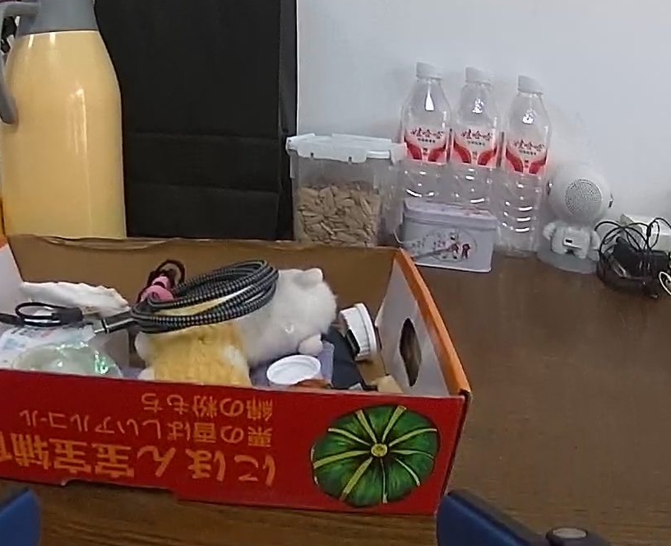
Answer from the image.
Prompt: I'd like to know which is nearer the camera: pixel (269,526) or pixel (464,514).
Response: Pixel (464,514)

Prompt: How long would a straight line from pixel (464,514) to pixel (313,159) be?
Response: 58.1 cm

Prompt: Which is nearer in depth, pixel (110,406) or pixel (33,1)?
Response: Pixel (110,406)

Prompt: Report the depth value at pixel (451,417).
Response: 26.7 cm

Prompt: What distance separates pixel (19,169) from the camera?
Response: 57.0 cm

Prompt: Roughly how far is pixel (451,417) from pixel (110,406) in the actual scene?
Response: 15.4 cm

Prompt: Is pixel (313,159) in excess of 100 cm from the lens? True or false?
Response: False

